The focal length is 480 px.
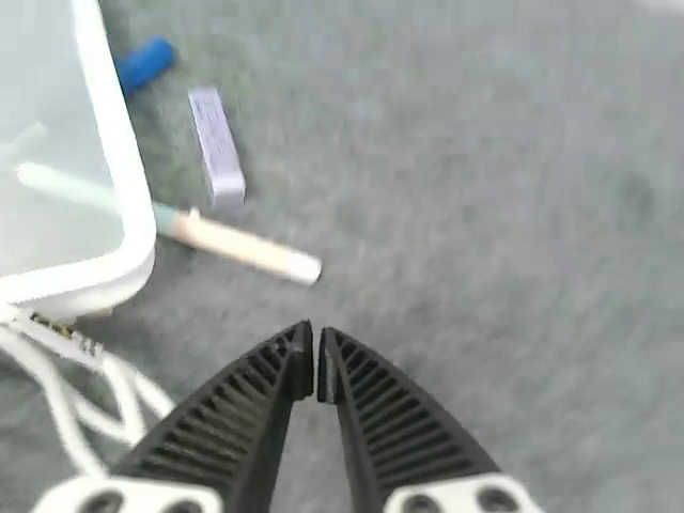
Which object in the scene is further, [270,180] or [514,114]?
[514,114]

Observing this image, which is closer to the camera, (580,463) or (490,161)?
(580,463)

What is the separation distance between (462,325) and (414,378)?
4.1 cm

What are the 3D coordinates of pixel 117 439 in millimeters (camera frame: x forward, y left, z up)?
(193, 94, -73)

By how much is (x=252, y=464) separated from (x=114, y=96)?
0.187 meters

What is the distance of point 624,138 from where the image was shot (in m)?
0.354

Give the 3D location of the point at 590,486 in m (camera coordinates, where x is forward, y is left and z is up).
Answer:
(0.229, -0.113, -0.109)

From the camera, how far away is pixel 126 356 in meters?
0.208

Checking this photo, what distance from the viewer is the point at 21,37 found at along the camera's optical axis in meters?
0.272

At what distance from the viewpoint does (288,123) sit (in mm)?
287

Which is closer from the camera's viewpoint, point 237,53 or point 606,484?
point 606,484

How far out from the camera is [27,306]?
6.70 inches

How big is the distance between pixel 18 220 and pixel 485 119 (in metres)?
0.278

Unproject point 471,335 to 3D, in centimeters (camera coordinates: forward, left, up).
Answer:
(25.3, -6.3, -4.1)

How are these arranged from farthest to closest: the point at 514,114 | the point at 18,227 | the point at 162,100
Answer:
the point at 514,114, the point at 162,100, the point at 18,227

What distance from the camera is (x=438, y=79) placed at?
0.336m

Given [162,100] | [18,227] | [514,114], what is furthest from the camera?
[514,114]

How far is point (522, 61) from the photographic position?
366 mm

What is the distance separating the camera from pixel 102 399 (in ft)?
0.650

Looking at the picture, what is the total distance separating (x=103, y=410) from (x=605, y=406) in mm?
238

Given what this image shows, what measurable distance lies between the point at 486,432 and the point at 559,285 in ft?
0.327

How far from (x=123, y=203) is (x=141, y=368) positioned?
0.231 feet

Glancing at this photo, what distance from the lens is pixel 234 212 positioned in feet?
0.826
